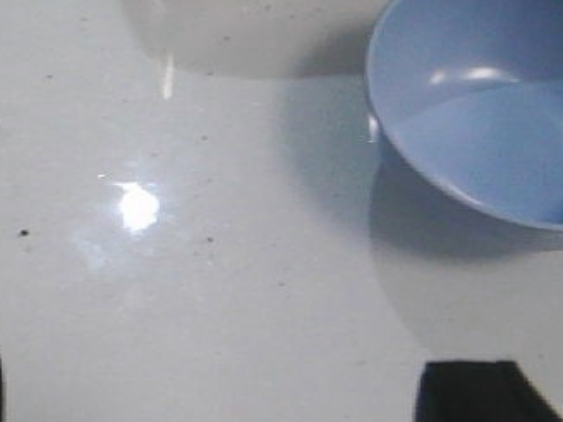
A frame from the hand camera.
<question>For this image, determine the depth of pixel (16, 371). In m, please. Tell me briefly.</question>
<answer>It's 0.316 metres away.</answer>
<question>What's the as-the-crow-flies distance from pixel (411, 218) to pixel (93, 335) (m)? Tell me briefly.</question>
<answer>Just about 0.141 metres.</answer>
<question>Say the depth of pixel (436, 131). In m, please. Tell me briefly.</question>
<answer>0.385 metres from the camera.</answer>
<question>What's the straight distance from pixel (16, 371) over to pixel (38, 361) (m)? Tell me briefly.</question>
<answer>Close to 0.009 metres.</answer>
<question>Depth estimate for pixel (479, 287), please. In m, please. Tell me briefly.</question>
<answer>I'd estimate 0.348 metres.</answer>
<question>depth from camera for pixel (38, 361)
In m, please. Tell me briefly.</question>
<answer>It's roughly 0.319 metres from the lens.</answer>
<question>Pixel (464, 306) is how far from pixel (479, 287) (m)? Tell me briefly.</question>
<answer>Straight line: 0.011 metres.</answer>
<question>Range to pixel (411, 218) (m)? Tell me briefly.</question>
<answer>Depth: 0.362 metres.</answer>
